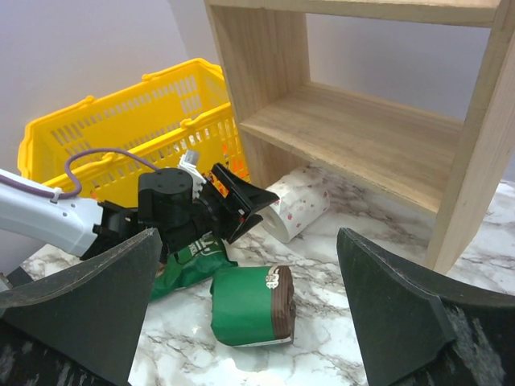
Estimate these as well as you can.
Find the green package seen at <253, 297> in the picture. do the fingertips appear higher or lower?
Higher
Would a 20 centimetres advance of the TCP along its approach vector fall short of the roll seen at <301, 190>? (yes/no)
Yes
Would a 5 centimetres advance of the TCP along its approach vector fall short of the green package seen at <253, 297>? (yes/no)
Yes
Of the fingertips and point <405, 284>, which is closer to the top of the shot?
The fingertips
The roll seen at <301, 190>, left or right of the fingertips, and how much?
Right: 8.5 centimetres
